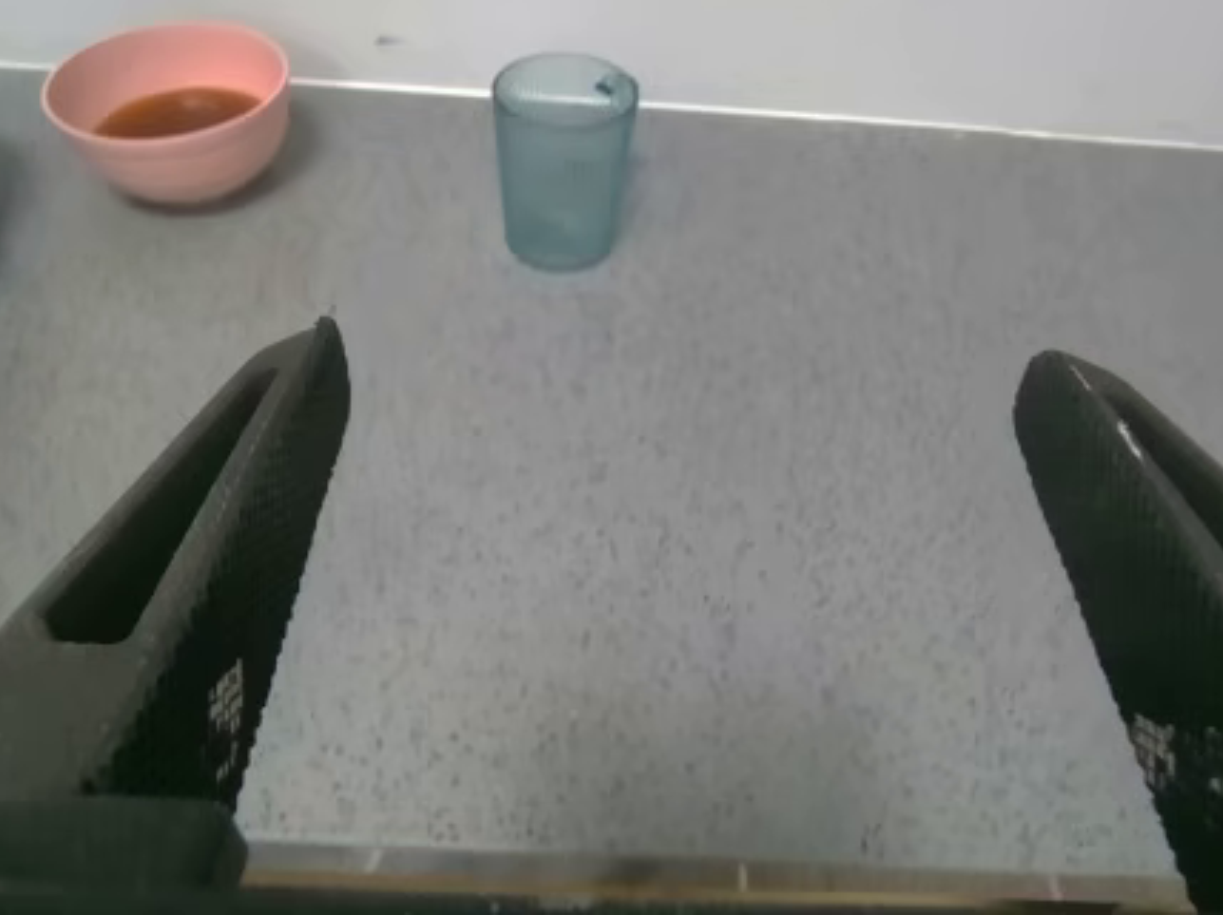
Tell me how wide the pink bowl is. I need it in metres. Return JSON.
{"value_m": 0.140}
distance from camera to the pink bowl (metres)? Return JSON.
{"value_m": 0.553}
